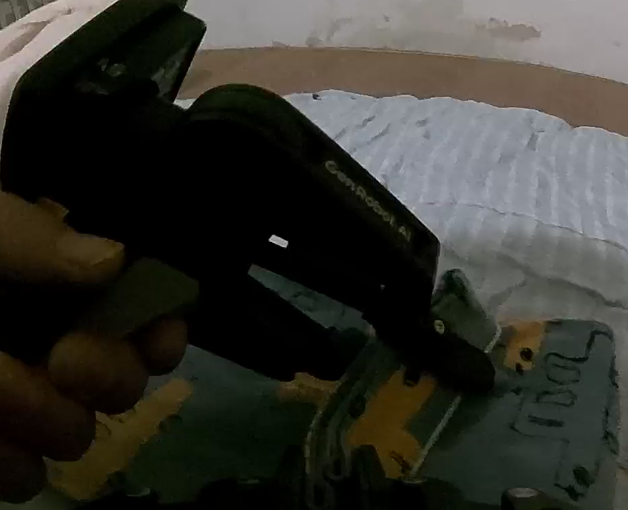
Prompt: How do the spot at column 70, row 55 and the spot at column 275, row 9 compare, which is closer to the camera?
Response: spot at column 70, row 55

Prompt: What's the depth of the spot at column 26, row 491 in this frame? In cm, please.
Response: 12.0

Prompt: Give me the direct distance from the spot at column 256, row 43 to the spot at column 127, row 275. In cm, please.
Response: 161.2

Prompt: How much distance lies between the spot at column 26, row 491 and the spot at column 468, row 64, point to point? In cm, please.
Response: 128.0

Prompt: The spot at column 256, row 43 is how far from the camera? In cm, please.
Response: 158.2

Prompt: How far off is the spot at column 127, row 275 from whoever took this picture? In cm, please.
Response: 14.7

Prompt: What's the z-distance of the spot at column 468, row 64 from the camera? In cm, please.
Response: 117.3

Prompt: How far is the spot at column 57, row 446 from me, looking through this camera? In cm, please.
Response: 12.2

